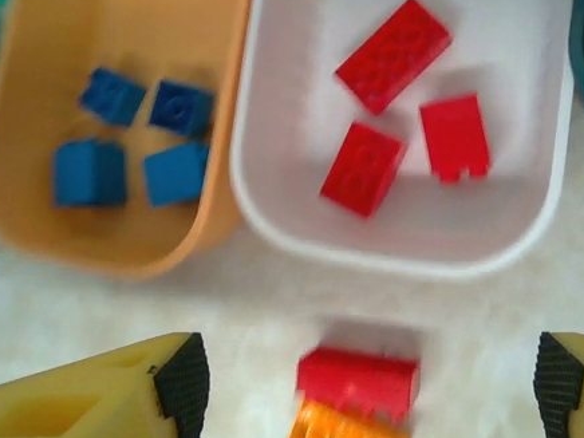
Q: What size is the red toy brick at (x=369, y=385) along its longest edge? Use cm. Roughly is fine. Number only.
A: 7
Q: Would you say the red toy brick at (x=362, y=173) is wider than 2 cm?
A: yes
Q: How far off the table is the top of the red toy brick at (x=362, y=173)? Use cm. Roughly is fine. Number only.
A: 3
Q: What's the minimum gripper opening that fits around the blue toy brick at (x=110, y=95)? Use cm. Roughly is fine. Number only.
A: 3
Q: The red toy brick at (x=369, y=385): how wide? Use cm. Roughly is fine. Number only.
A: 3
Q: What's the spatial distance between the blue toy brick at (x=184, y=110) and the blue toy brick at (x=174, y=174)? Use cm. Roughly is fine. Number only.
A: 4
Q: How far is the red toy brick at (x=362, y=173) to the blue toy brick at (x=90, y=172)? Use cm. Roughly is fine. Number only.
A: 18
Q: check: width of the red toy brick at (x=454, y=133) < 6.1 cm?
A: yes
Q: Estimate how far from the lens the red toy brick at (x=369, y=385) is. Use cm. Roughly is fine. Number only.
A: 28
